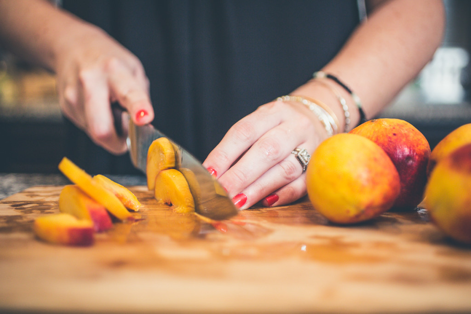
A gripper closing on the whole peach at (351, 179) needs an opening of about 6 centimeters.
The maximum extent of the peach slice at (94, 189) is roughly 7 centimeters.
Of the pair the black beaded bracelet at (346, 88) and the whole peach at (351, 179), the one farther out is the black beaded bracelet.
